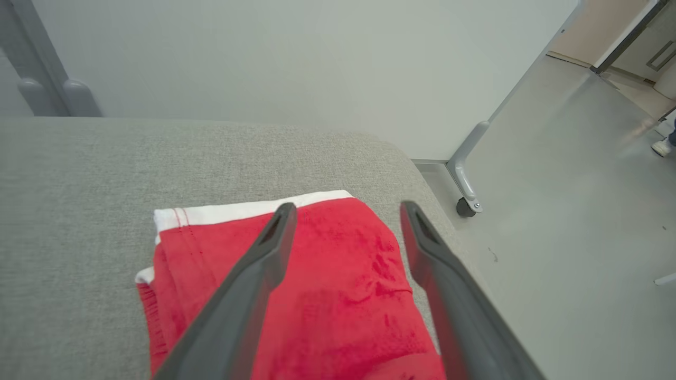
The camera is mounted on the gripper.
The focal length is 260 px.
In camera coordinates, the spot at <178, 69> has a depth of 47 cm.
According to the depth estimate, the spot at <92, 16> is 38 cm from the camera.
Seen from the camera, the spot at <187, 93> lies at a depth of 51 cm.
